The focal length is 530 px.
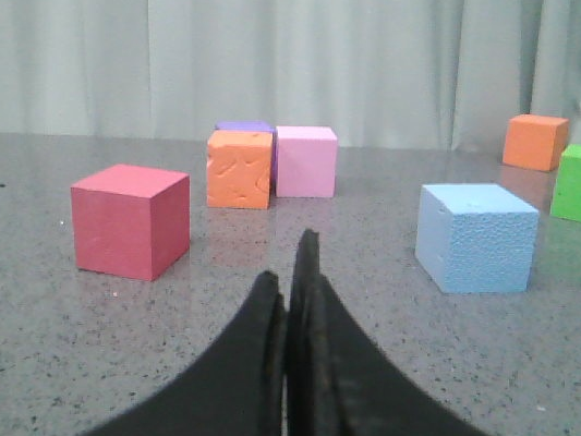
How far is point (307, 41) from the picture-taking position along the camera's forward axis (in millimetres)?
740

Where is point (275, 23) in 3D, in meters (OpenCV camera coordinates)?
(-0.021, -0.271, 0.734)

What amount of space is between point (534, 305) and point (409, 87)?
468mm

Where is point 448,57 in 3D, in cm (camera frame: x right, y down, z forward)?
(22.4, -22.8, 74.8)

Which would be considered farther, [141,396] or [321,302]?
[141,396]

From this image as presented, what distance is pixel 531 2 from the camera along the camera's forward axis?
723 millimetres

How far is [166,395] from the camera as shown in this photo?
0.067 m

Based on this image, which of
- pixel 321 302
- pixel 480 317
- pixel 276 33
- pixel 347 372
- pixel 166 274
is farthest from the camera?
pixel 276 33

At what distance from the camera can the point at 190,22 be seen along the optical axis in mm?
734

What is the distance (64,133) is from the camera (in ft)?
2.604

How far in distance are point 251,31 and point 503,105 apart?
0.374 m

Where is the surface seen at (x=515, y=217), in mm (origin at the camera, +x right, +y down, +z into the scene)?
(148, 0, 352)

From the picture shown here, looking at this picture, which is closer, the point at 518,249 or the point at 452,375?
the point at 452,375

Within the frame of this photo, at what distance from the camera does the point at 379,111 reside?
0.770m

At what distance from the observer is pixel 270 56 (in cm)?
74.8

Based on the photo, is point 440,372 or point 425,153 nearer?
point 440,372

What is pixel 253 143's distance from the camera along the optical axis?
50.0 centimetres

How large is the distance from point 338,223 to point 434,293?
0.139m

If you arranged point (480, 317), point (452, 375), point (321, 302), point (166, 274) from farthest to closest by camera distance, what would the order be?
point (166, 274) > point (480, 317) > point (452, 375) > point (321, 302)

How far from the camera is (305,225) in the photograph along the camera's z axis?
0.481 metres

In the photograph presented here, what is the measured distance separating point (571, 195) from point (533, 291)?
0.590ft

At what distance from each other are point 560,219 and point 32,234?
0.476 m

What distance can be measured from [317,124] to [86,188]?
1.537 feet
